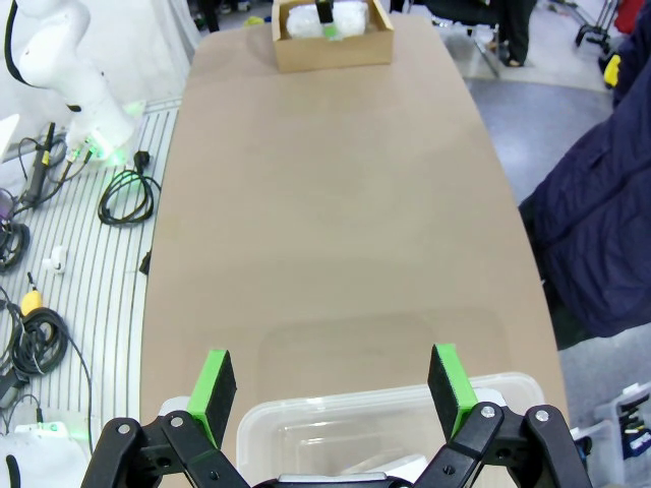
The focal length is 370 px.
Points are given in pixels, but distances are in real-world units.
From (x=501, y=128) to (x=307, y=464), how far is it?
1.950 meters

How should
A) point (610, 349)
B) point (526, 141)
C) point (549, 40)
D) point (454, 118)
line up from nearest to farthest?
point (454, 118) < point (610, 349) < point (526, 141) < point (549, 40)

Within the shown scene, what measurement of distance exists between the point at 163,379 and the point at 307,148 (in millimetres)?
435

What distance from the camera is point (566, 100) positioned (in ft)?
6.343

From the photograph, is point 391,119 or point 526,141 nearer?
point 391,119

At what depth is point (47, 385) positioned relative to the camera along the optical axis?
579 millimetres

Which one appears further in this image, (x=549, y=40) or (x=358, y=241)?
(x=549, y=40)

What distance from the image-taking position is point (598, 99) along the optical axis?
1.956m

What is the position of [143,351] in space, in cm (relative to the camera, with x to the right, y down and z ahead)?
(-26.4, 14.5, 48.1)

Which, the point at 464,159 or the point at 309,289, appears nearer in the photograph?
the point at 309,289

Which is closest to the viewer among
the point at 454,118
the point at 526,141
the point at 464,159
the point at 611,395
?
the point at 464,159

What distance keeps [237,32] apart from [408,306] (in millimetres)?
794

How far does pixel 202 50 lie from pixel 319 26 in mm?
327

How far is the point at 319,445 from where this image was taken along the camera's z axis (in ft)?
1.388

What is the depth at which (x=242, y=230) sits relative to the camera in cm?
55.8

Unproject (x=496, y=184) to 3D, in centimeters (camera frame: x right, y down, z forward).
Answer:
(28.8, -11.3, 57.3)

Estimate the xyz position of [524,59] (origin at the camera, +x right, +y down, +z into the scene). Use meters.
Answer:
(1.334, -1.293, 2.006)

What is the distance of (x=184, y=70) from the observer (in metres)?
1.903

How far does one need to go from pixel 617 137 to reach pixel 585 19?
3618 millimetres

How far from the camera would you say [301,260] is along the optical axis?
1.743 feet

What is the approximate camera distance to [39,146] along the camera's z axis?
79.4 centimetres

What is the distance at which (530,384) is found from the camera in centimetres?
33.6

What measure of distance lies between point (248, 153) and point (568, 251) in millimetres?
611
